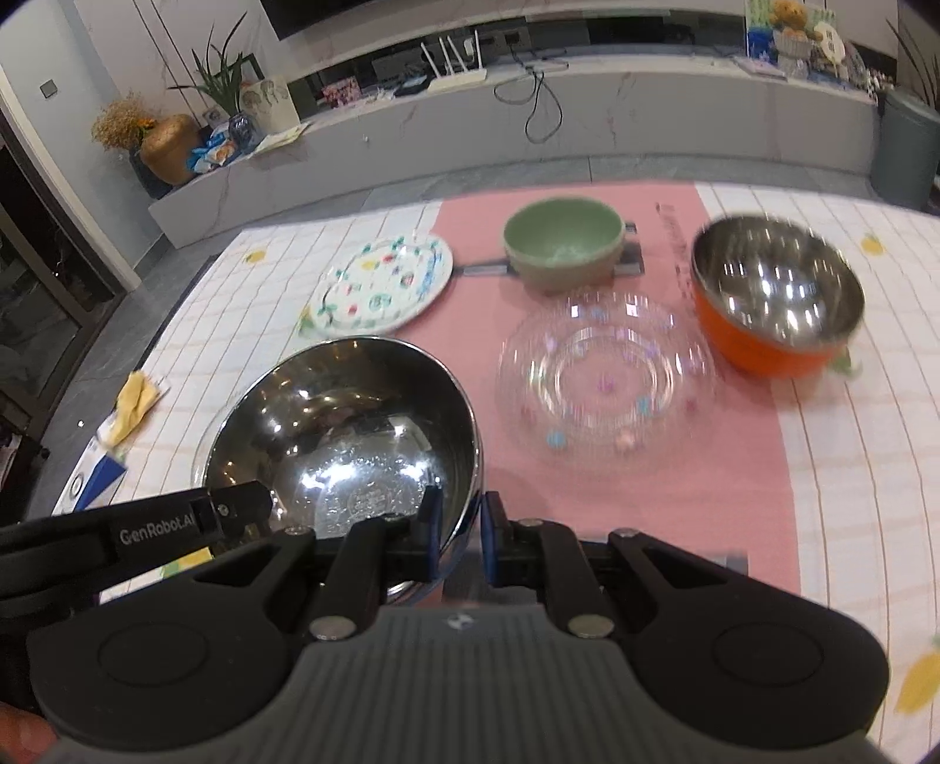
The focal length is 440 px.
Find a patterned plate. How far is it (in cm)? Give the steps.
Pixel: (385, 281)
Opposite edges: (316, 332), (447, 243)
Apparent size = sqrt((447 - 316)**2 + (332 - 243)**2) = 158 px
Real size ~ 14.8 cm
Depth = focal length * real size / apparent size = 440 * 14.8 / 158 = 41.2 cm
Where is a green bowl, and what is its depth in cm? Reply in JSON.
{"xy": [561, 243], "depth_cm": 34.5}
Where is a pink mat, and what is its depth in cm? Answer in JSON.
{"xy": [647, 506], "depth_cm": 23.0}
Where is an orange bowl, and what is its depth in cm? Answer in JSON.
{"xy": [776, 293], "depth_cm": 24.0}
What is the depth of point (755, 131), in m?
0.968
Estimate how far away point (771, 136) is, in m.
0.957
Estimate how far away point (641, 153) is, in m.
1.164
